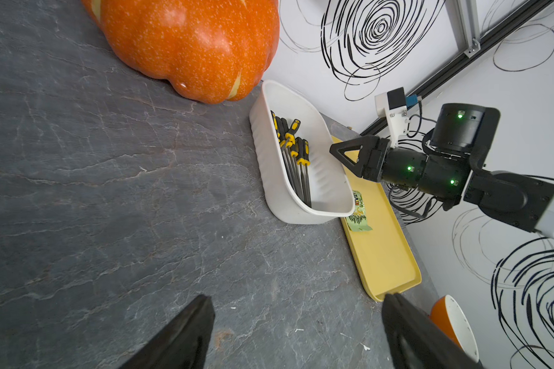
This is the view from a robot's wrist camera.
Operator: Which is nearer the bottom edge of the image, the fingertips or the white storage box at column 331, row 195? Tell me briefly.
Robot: The fingertips are nearer the bottom of the image than the white storage box at column 331, row 195.
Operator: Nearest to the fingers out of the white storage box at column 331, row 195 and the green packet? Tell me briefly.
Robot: Closer one's the white storage box.
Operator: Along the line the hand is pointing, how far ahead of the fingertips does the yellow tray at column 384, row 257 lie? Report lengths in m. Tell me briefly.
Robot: 0.290 meters or so.
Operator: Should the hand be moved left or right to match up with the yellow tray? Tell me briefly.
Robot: Right!
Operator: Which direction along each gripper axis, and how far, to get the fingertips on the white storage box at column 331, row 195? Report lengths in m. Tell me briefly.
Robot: Go 0.065 meters right, 0.109 meters down and 0.282 meters forward.
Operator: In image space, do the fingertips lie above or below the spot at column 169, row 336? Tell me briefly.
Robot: In the 2D image, the fingertips are above the spot at column 169, row 336.
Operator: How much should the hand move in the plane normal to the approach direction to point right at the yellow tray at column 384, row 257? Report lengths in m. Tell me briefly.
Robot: It's 0.196 meters right and 0.265 meters down.
